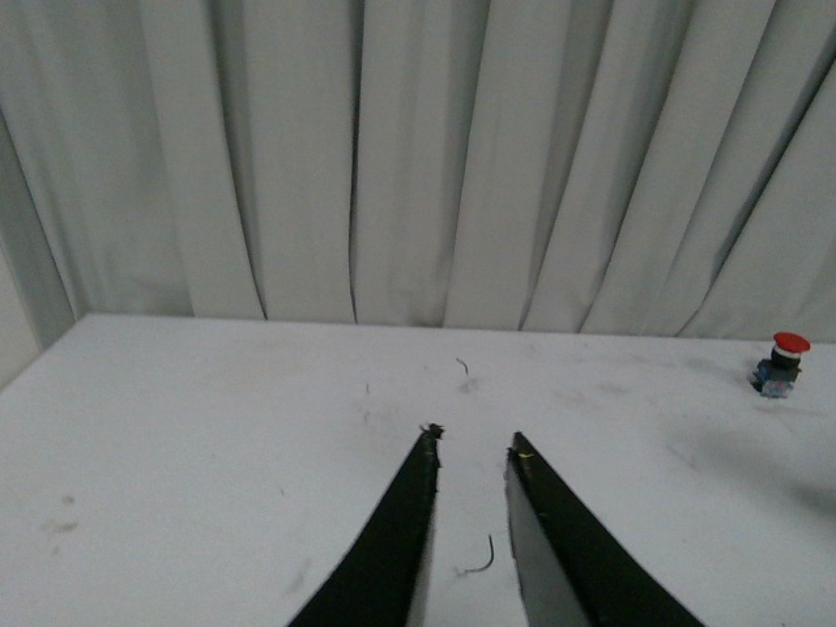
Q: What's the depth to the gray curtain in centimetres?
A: around 57.0 cm
